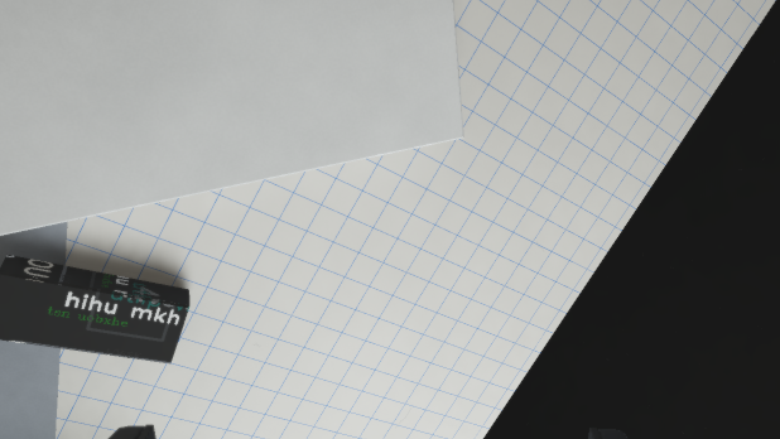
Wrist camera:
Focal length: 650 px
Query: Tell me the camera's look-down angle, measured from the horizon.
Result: about 62°
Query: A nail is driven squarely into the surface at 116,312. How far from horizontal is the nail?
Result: about 90°
